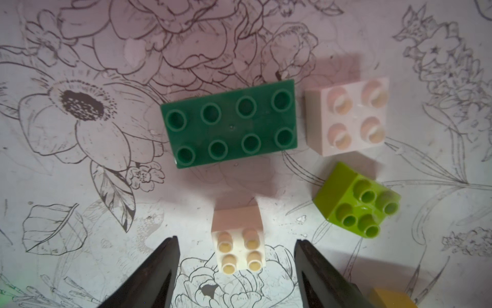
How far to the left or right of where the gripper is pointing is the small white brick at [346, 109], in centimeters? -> The lateral move that lines the hand up with the small white brick at [346, 109] is 4.9 centimeters right.
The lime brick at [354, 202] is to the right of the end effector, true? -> Yes
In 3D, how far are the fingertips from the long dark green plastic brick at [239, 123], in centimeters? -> Measured from the fingertips, the long dark green plastic brick at [239, 123] is 6.4 centimeters away.
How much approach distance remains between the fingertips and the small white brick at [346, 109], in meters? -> The approach-axis offset between the TCP and the small white brick at [346, 109] is 0.016 meters.
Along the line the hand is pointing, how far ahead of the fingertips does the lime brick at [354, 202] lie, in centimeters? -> Looking down the gripper's axis, the fingertips are behind the lime brick at [354, 202] by 1.4 centimeters.
